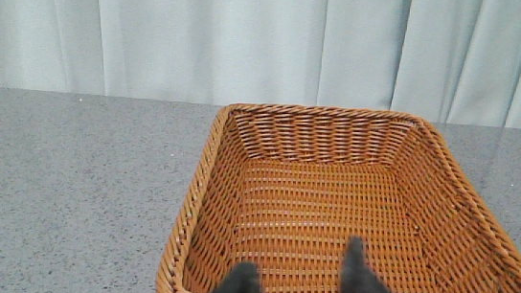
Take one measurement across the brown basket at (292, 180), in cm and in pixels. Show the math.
Real span ~ 24.3 cm
Edges: (172, 229), (502, 229)
Span in pixels = 502 - 172 = 330 px
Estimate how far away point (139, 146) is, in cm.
56.9
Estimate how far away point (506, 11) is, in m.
0.66
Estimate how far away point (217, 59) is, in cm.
68.2
